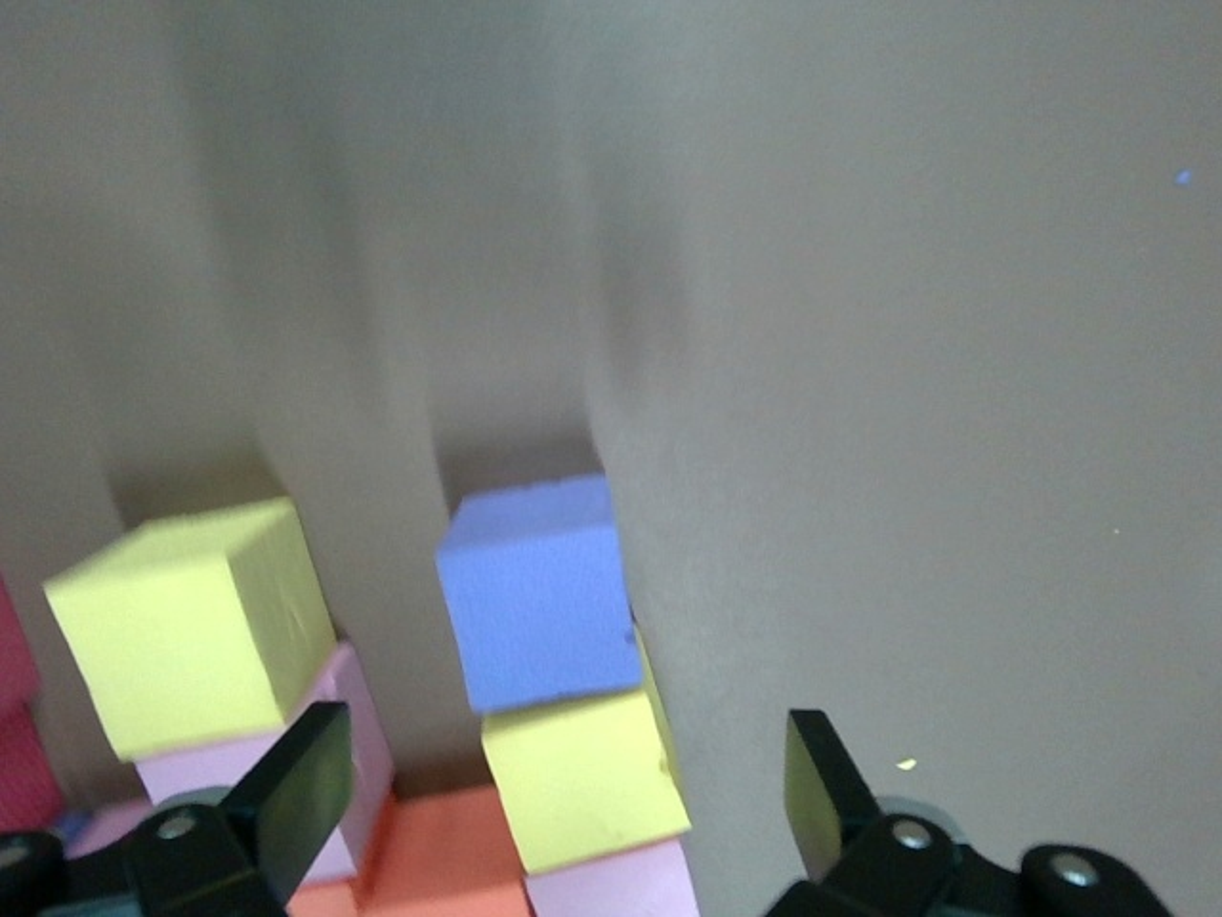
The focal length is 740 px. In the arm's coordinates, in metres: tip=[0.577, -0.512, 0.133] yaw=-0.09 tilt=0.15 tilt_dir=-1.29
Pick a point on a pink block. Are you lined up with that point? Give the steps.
Pink block: at (214, 765)
Going straight down, the gripper lands at: (571, 608)
Gap right in the picture ≈ -0.123 m
Gap up in the picture ≈ -0.056 m
Picture right, in the arm's axes = (cos(yaw), sin(yaw)) = (cos(-0.09), sin(-0.09)) = (0.996, -0.090)
Picture up, in the arm's axes = (-sin(yaw), cos(yaw)) = (0.090, 0.996)
Move = gap right × picture right + gap up × picture up = -0.123 × (0.996, -0.090) + (-0.056) × (0.090, 0.996) = (-0.128, -0.045) m
New position = tip + move = (0.577, -0.512) + (-0.128, -0.045) = (0.449, -0.557) m
Distance to move = √((-0.128)² + (-0.045)²) = 0.136 m
Lined up (within 0.02 m)? 0.136 ≥ 0.02, so no
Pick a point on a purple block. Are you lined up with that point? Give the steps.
Purple block: at (527, 554)
Going straight down, the gripper lands at: (571, 608)
Gap right in the picture ≈ -0.013 m
Gap up in the picture ≈ 0.019 m
Picture right, in the arm's axes = (cos(yaw), sin(yaw)) = (cos(-0.09), sin(-0.09)) = (0.996, -0.090)
Picture up, in the arm's axes = (-sin(yaw), cos(yaw)) = (0.090, 0.996)
Move = gap right × picture right + gap up × picture up = -0.013 × (0.996, -0.090) + 0.019 × (0.090, 0.996) = (-0.011, 0.020) m
New position = tip + move = (0.577, -0.512) + (-0.011, 0.020) = (0.566, -0.492) m
Distance to move = √((-0.011)² + 0.020²) = 0.023 m
Lined up (within 0.02 m)? 0.023 ≥ 0.02, so no
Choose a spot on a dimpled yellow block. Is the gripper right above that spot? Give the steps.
Dimpled yellow block: at (197, 629)
Going straight down, the gripper lands at: (571, 608)
Gap right in the picture ≈ -0.121 m
Gap up in the picture ≈ -0.006 m
Picture right, in the arm's axes = (cos(yaw), sin(yaw)) = (cos(-0.09), sin(-0.09)) = (0.996, -0.090)
Picture up, in the arm's axes = (-sin(yaw), cos(yaw)) = (0.090, 0.996)
Move = gap right × picture right + gap up × picture up = -0.121 × (0.996, -0.090) + (-0.006) × (0.090, 0.996) = (-0.121, 0.005) m
New position = tip + move = (0.577, -0.512) + (-0.121, 0.005) = (0.456, -0.507) m
Distance to move = √((-0.121)² + 0.005²) = 0.121 m
Lined up (within 0.02 m)? 0.121 ≥ 0.02, so no
